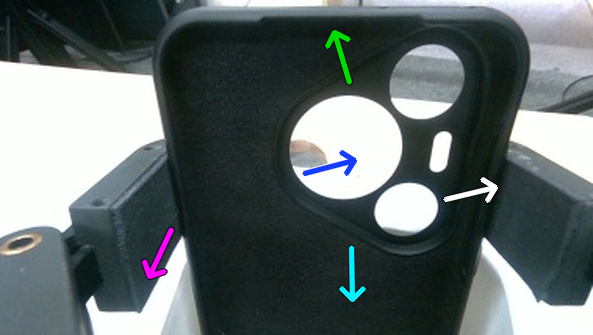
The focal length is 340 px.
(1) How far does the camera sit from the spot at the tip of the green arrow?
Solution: 2.9 in
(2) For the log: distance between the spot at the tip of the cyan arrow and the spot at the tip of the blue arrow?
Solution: 6.8 in
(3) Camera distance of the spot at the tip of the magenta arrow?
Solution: 3.1 in
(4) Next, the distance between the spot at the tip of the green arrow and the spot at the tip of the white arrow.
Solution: 2.2 in
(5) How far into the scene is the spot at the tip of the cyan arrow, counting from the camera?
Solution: 3.8 in
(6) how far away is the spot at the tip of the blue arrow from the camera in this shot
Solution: 10.3 in
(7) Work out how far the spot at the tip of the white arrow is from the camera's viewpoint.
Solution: 3.3 in
